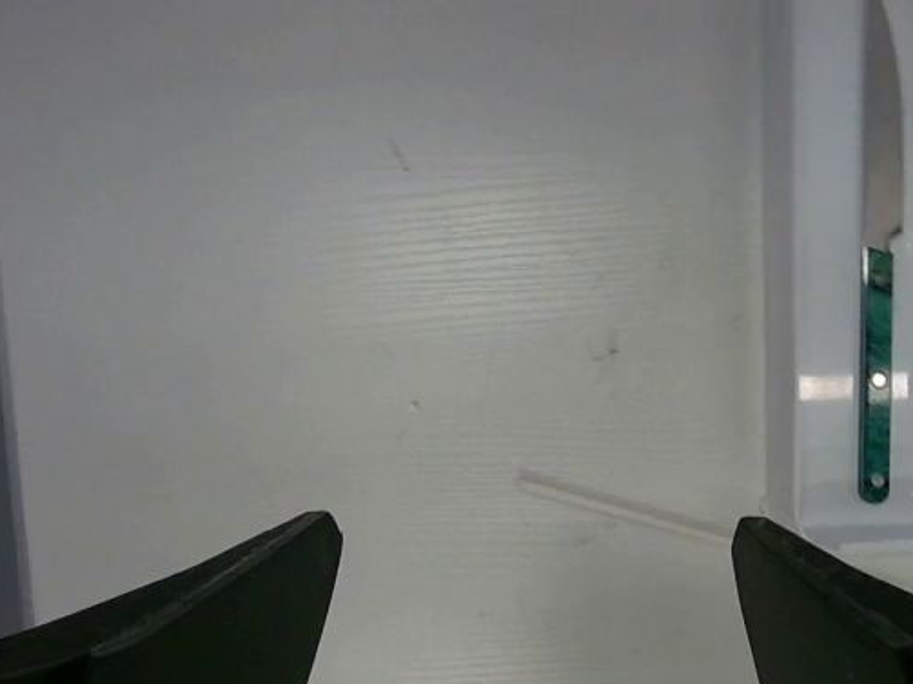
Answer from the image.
1. With respect to the gripper, is the teal-handled knife near x=883, y=80 located on the left or on the right? Reply in plain English.
It's right for the teal-handled knife near x=883, y=80.
2. Tell me whether the jaws would still fall short of the teal-handled knife near x=883, y=80 once pushed 10 centimetres along their axis. (yes/no)
yes
